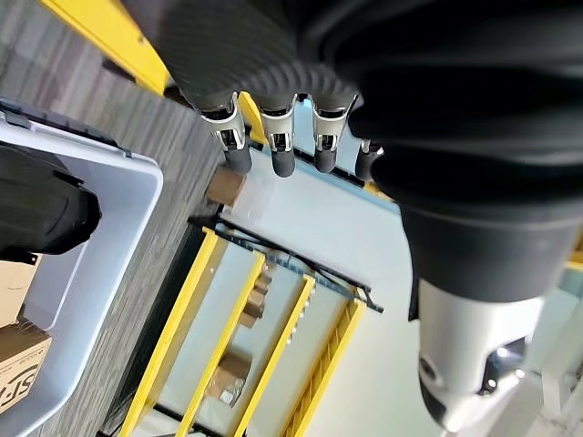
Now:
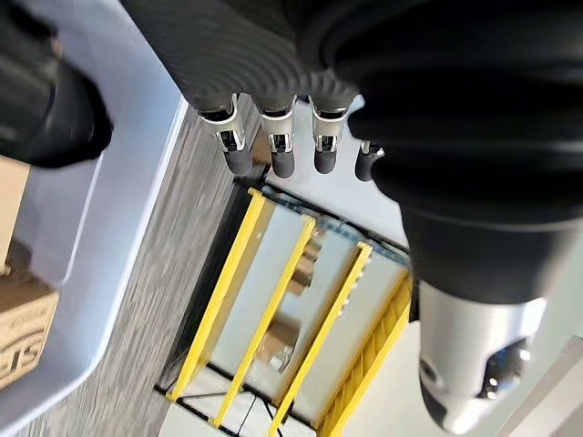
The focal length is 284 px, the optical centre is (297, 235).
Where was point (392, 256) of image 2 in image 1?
[333, 286]
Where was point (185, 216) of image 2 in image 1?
[139, 255]
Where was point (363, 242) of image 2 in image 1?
[307, 275]
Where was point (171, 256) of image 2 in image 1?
[122, 295]
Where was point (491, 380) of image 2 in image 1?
on the gripper
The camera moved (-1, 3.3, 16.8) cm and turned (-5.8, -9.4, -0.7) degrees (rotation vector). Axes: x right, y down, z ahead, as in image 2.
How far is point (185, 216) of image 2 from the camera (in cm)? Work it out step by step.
Same point in image 1: (139, 255)
Lens distortion: small
With the camera's turn undone = (139, 255) rotated by (5.8, 9.4, 0.7) degrees = (196, 224)
Disparity in x = 196 - 185 = 11 px
Pixels from centre = 196 - 297 = -101 px
Depth = (focal length * move right - pixels from centre * move ahead) / disparity = (284 * (-1) - (-101) * 16.8) / 11 = (-284 - (-1696.8)) / 11 = 1412.8 / 11 = 128.4 cm
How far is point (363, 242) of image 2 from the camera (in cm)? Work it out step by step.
Same point in image 1: (307, 275)
Lens distortion: small
With the camera's turn undone = (307, 275) rotated by (5.8, 9.4, 0.7) degrees = (354, 247)
Disparity in x = 354 - 363 = -9 px, too small to triangulate
Depth by eye ≈ 140.7 cm
